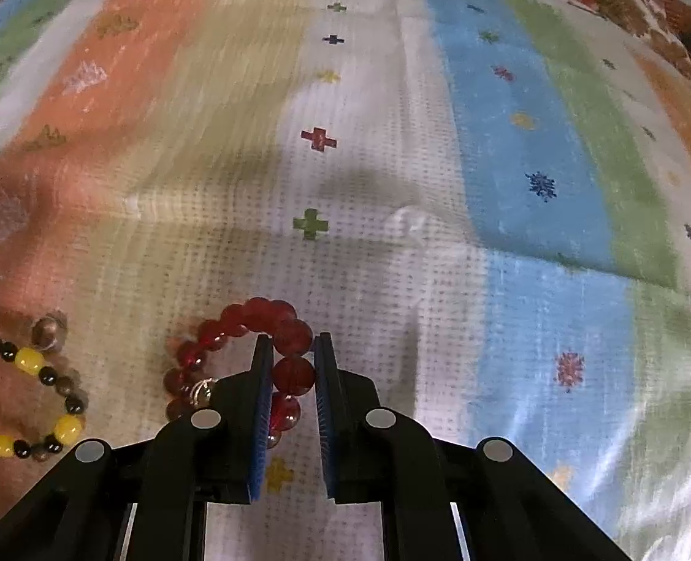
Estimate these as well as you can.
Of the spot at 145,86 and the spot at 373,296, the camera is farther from the spot at 145,86.
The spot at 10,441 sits 4.6 inches from the camera.
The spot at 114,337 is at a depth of 5.9 inches.
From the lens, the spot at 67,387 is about 5.4 inches away.
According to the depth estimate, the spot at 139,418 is 5.5 inches from the camera.
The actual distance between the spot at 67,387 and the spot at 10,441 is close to 1.9 inches.
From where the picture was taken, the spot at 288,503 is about 5.3 inches away.
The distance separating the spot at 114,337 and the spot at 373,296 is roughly 4.8 inches.
